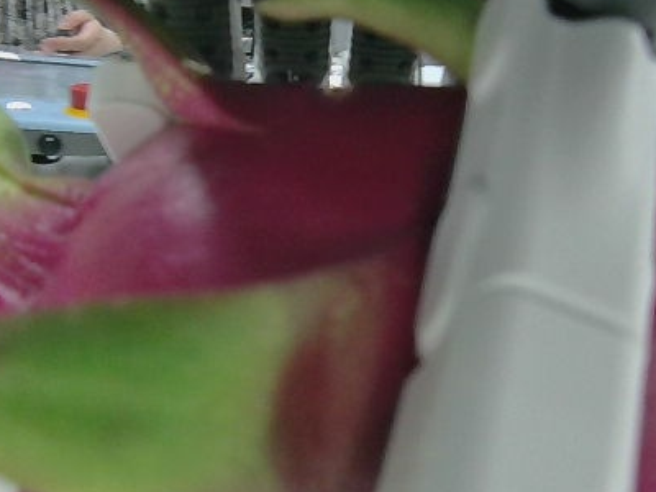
How far is the dragon fruit located at (261, 276) from where the picture was taken? A rough figure will do. The dragon fruit located at (261, 276) has a depth from the camera of 8 cm.
Determine the additional camera distance of the surface at (136, 130) over the surface at (391, 368). A rough figure will do. The distance from the camera to the surface at (136, 130) minus the distance to the surface at (391, 368) comes out to 2 cm.
Depth to the surface at (307, 368), please. A rough figure will do. The surface at (307, 368) is at a depth of 8 cm.
Is the surface at (214, 113) in excess of 5 cm from the lens? (yes/no) yes
How far away does the surface at (179, 66) sit from the point where this was shot? A rough figure will do. The surface at (179, 66) sits 10 cm from the camera.
depth from camera for the surface at (28, 187)
A rough figure will do. The camera is separated from the surface at (28, 187) by 12 cm.
How far back from the lens is the surface at (181, 358)? A rough figure will do. Relative to the camera, the surface at (181, 358) sits at a depth of 8 cm.
